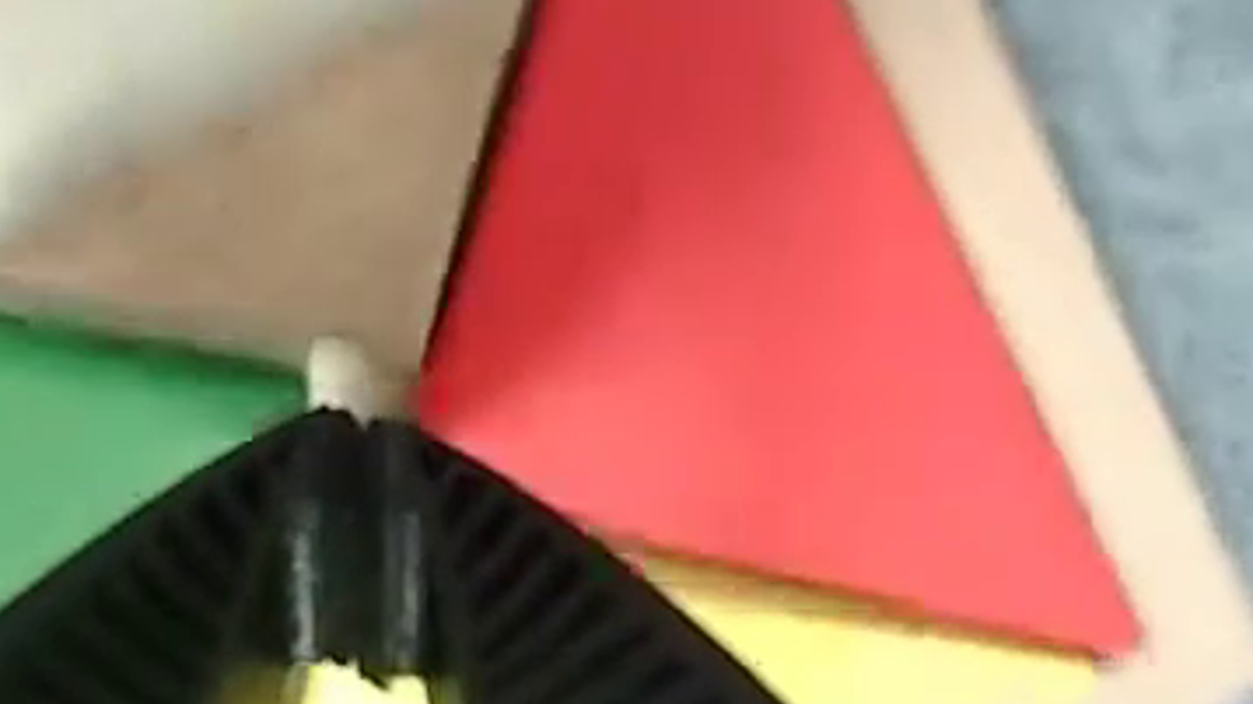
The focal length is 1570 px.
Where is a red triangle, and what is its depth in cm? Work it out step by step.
Pixel: (719, 334)
Opposite edges: (427, 365), (905, 140)
Size in the image = sqrt((905 - 427)^2 + (365 - 140)^2) = 528 px
Actual size ≈ 4.2 cm
Distance = focal length * actual size / size in the image = 1570 * 4.2 / 528 = 12.5 cm
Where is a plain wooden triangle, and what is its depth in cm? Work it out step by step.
Pixel: (292, 222)
Opposite edges: (250, 110), (394, 374)
Size in the image = sqrt((394 - 250)^2 + (374 - 110)^2) = 301 px
Actual size ≈ 2.4 cm
Distance = focal length * actual size / size in the image = 1570 * 2.4 / 301 = 12.5 cm
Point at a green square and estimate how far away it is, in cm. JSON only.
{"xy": [5, 439], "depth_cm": 12.4}
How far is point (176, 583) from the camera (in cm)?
10.2
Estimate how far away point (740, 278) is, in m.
0.128
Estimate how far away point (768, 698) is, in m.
0.092
